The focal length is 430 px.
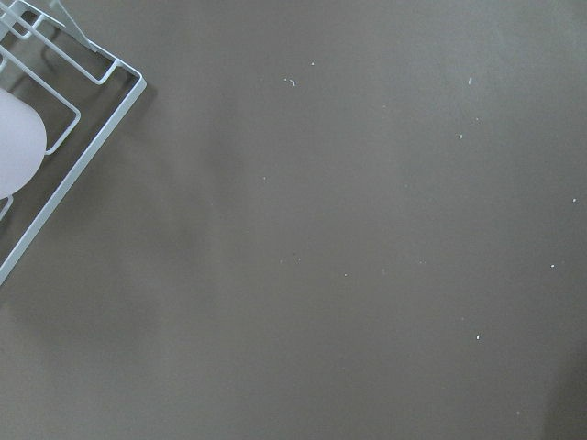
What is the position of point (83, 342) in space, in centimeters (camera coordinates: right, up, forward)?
(-16.8, -9.6, 34.1)

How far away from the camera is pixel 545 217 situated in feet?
1.28

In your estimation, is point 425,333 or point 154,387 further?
point 425,333

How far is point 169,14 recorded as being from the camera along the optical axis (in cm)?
38.8

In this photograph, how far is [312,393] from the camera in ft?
1.15

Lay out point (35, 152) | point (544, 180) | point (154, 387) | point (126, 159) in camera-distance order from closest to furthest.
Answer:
point (35, 152) < point (154, 387) < point (126, 159) < point (544, 180)

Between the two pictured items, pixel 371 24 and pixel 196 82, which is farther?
pixel 371 24

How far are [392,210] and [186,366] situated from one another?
0.22m

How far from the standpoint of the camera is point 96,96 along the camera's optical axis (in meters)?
0.37

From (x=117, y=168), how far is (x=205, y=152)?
7.5 cm

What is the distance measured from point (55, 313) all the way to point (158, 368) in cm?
9.4

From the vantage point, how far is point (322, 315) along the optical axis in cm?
36.1

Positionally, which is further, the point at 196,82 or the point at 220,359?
the point at 196,82

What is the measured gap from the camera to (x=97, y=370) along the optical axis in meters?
0.34

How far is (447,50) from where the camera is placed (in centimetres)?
40.8

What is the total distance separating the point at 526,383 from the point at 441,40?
322 millimetres

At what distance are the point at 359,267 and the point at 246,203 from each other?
112 mm

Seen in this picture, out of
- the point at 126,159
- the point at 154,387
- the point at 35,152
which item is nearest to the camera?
the point at 35,152

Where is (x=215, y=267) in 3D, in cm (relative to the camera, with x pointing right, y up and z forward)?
(-6.6, -3.8, 35.9)

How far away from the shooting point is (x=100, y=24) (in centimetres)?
38.1

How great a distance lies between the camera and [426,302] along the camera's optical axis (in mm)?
371

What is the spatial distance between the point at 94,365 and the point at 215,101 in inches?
9.55

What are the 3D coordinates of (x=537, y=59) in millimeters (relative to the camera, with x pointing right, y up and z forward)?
(238, 160, 415)
